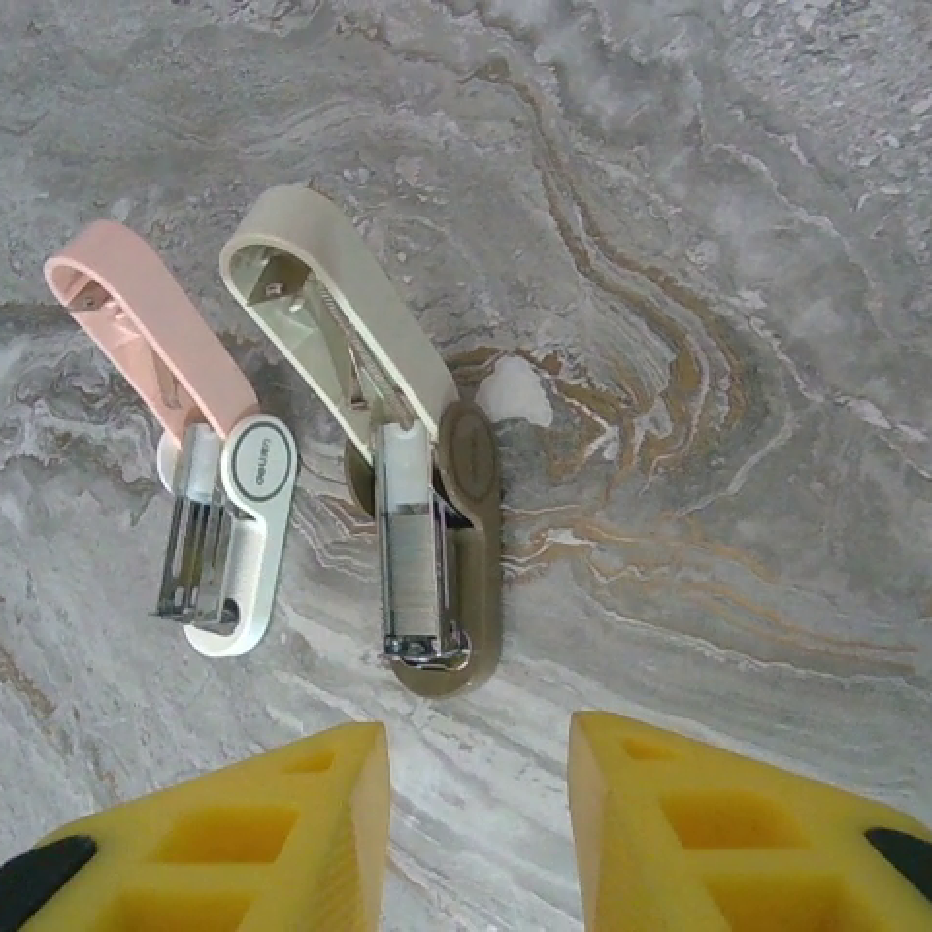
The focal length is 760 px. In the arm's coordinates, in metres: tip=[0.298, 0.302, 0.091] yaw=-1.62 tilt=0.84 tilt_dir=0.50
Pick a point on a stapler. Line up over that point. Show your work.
Stapler: pixel (298, 263)
Going straight down, the gripper lands at: (657, 713)
Error right in the image ≈ -0.042 m
Error up in the image ≈ 0.085 m
Image right, in the arm's axes = (cos(yaw), sin(yaw)) = (cos(-1.62), sin(-1.62)) = (-0.049, -0.999)
Image up, in the arm's axes = (-sin(yaw), cos(yaw)) = (0.999, -0.049)
Move = error right × image right + error up × image up = -0.042 × (-0.049, -0.999) + 0.085 × (0.999, -0.049) = (0.087, 0.038) m
Goal = tip + move = (0.298, 0.302) + (0.087, 0.038) = (0.385, 0.340) m
Distance to move = √(0.087² + 0.038²) = 0.095 m
Lined up already (within 0.02 m)? 0.095 ≥ 0.02, so no
